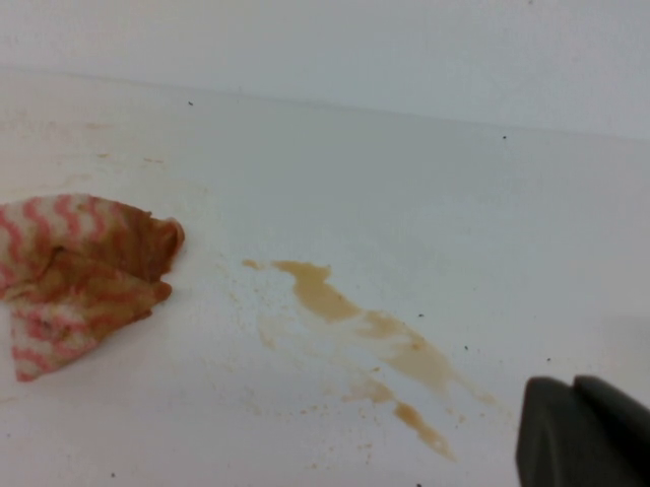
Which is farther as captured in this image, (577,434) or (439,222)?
(439,222)

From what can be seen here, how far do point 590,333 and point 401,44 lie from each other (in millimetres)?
303

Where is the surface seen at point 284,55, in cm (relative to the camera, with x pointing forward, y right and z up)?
(56.1, -2.9, 17.8)

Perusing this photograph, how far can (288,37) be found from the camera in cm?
55.1

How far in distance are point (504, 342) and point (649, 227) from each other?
0.728ft

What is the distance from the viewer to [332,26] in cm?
54.6

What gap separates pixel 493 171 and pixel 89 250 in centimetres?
36.0

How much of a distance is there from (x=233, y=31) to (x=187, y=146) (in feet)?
0.380

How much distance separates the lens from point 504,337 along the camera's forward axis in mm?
396

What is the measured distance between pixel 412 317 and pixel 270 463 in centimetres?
14.1

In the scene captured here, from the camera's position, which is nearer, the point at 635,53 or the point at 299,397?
the point at 299,397

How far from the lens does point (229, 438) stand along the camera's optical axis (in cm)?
31.2

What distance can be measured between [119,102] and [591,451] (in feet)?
1.759

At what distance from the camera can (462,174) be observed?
545 mm

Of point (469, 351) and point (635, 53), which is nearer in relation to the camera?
point (469, 351)

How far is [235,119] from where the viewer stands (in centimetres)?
56.1

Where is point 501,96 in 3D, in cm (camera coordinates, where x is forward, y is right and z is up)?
(59.6, 17.8, 14.9)

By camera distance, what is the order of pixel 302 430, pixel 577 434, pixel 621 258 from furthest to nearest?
pixel 621 258 → pixel 302 430 → pixel 577 434

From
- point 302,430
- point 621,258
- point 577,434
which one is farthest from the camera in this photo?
point 621,258

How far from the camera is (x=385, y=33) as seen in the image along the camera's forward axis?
552 mm

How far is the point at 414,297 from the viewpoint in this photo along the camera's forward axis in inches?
16.24

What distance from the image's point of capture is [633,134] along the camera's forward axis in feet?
2.062

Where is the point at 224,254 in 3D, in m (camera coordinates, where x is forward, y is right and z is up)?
(0.419, -0.063, -0.003)
